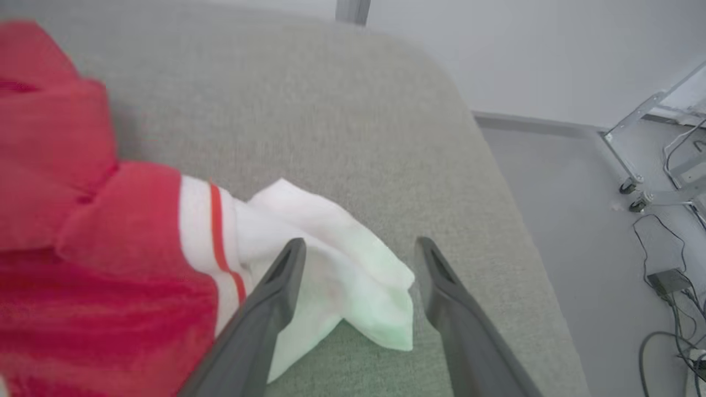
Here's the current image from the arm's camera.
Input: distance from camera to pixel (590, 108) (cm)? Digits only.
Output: 84.6
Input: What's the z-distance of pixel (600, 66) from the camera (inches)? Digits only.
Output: 27.7
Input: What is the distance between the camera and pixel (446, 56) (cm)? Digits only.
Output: 60.6
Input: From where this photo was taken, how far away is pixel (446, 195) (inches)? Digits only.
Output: 8.4
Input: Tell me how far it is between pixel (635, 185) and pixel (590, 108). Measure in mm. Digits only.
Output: 322
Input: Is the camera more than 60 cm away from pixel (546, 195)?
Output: Yes
